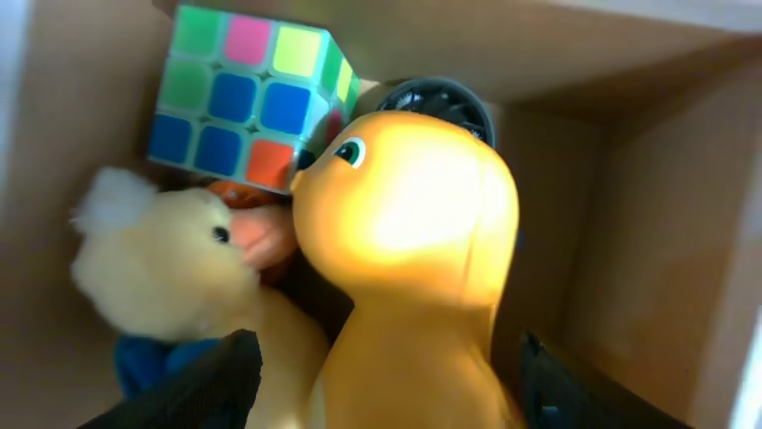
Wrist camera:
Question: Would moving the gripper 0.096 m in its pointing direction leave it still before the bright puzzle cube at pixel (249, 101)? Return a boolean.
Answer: false

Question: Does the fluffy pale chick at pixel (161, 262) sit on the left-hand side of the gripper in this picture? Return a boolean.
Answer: true

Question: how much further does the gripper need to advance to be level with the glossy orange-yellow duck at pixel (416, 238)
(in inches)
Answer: About 0.7 in along the axis.

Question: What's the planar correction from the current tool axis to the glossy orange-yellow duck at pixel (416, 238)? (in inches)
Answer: Move 0.4 in right and 0.9 in up.

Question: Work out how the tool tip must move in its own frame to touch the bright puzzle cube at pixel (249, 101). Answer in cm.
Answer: Go 4.4 cm left, 4.9 cm up and 6.2 cm forward.

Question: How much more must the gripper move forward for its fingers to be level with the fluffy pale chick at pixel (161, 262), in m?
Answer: 0.030 m in the pointing direction.

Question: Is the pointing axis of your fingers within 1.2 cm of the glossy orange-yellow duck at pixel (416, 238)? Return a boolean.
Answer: false

